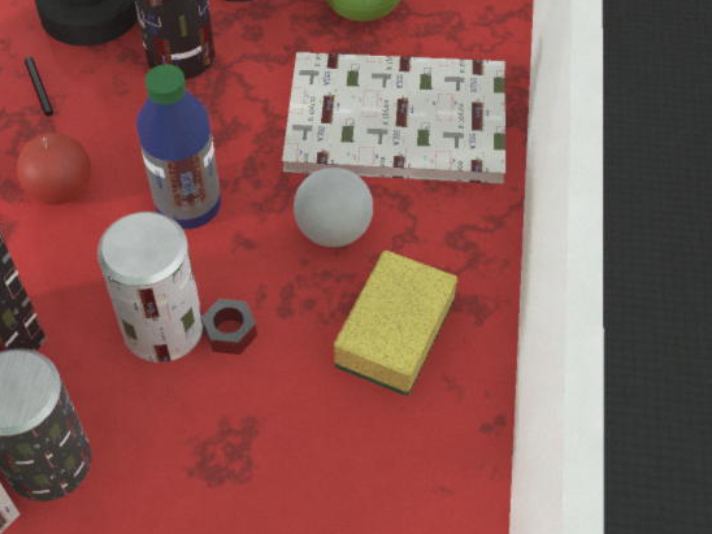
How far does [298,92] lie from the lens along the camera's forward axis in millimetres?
1049

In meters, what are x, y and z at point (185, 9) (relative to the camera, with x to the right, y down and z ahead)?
(-0.152, -0.229, 1.003)

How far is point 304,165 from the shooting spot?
1010mm

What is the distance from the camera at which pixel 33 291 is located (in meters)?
0.944

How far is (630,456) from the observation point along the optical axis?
70.19 inches

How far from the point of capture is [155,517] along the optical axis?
2.739ft

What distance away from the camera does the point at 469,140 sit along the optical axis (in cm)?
101.8

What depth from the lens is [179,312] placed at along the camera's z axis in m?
0.857

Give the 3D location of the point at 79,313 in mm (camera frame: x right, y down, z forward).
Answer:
(-229, 39, 933)

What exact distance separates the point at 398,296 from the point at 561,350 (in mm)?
273

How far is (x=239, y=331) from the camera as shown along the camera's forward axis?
0.901 m

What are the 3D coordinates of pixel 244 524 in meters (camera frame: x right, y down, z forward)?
(-0.082, 0.189, 0.833)

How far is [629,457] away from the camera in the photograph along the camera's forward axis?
1.782m
